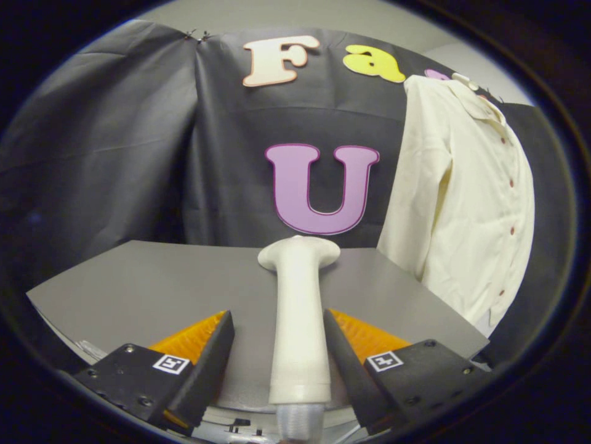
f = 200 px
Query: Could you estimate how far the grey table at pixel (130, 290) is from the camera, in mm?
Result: 160 millimeters
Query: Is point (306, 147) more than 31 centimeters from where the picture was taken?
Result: Yes
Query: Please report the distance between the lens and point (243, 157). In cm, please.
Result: 54.6 centimeters
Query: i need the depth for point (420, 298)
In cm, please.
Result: 17.8 centimeters
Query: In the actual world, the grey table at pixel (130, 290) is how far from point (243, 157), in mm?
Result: 493 millimeters
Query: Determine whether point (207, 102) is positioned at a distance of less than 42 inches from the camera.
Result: Yes
